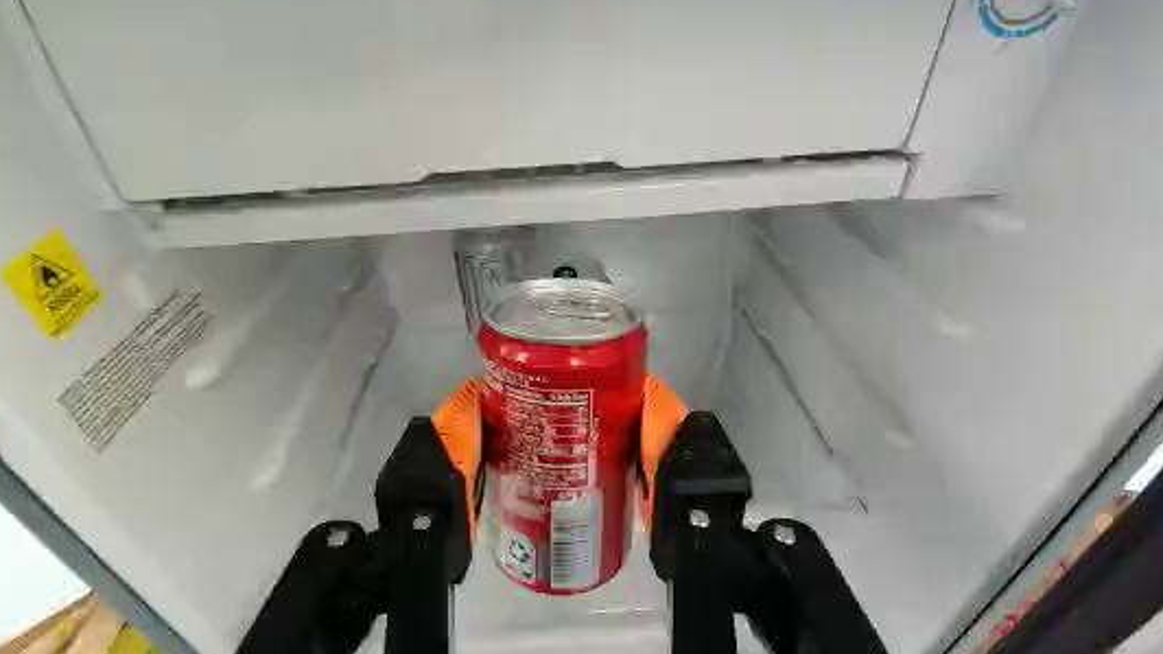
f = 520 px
<question>Test: the yellow warning label at (51, 283) width greater than 2 inches? True or false?</question>
<answer>false</answer>
<question>which one closer to camera, the silver can at (486, 270) or the yellow warning label at (51, 283)?</question>
<answer>the yellow warning label</answer>
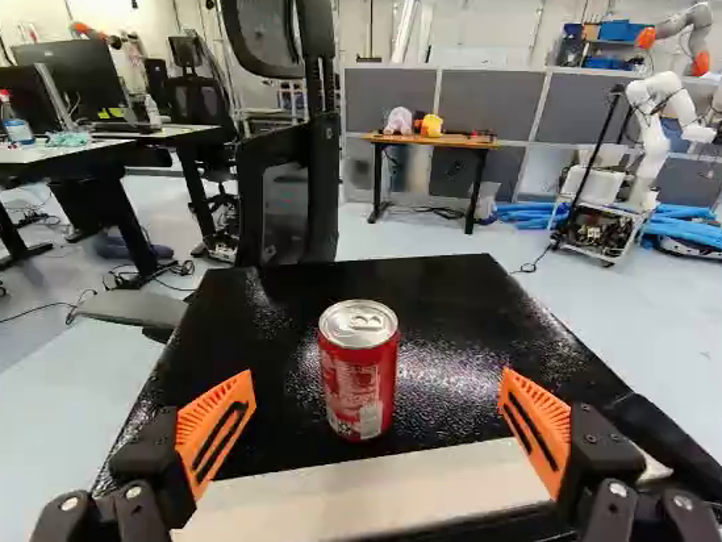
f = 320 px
<question>Test: the red drink can at (357, 378) width greater than 1 inch? True or false?</question>
<answer>true</answer>
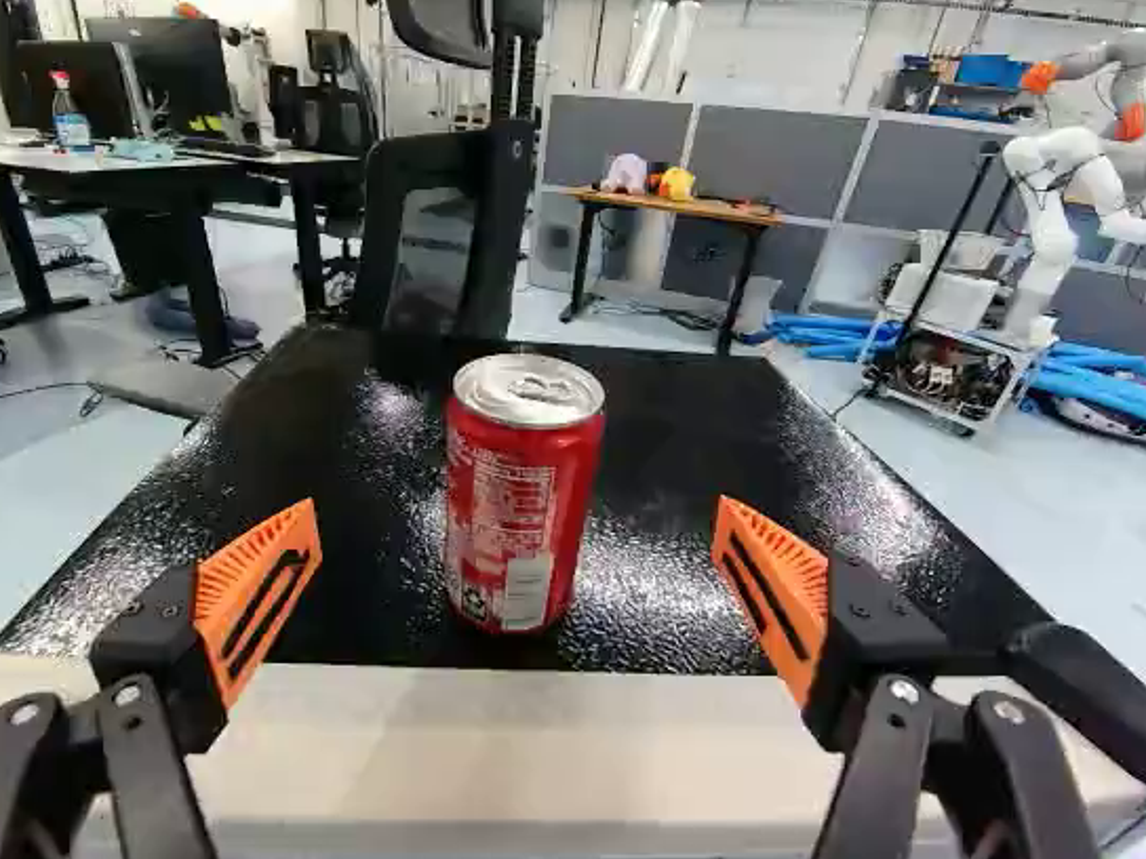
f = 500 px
<question>Test: the red aluminium drink can at (525, 529) width greater than 5 inches? True or false?</question>
<answer>false</answer>
